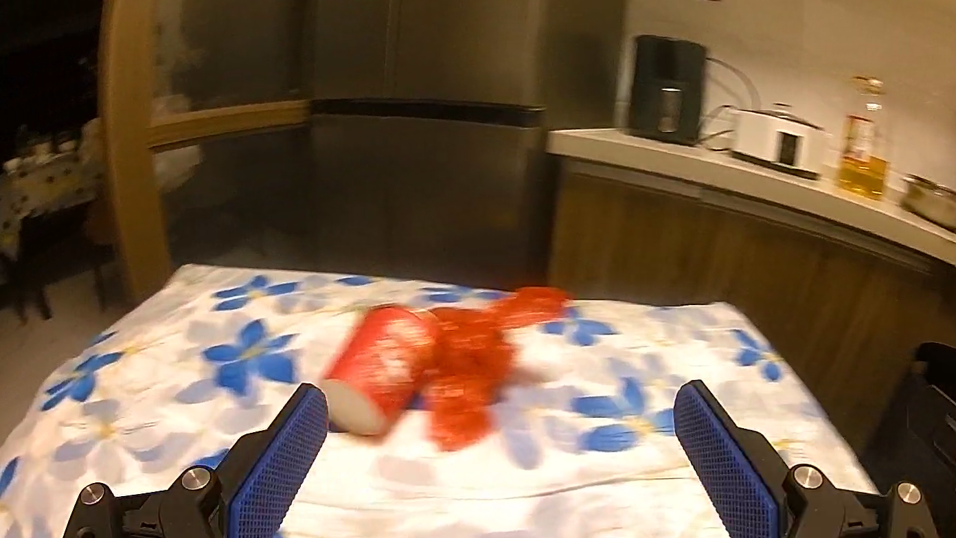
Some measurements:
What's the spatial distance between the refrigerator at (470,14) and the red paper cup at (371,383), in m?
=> The distance is about 0.780 m.
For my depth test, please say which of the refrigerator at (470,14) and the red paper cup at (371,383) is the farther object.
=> The refrigerator is further.
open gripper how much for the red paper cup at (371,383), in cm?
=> About 5.5 cm, judging by the image.
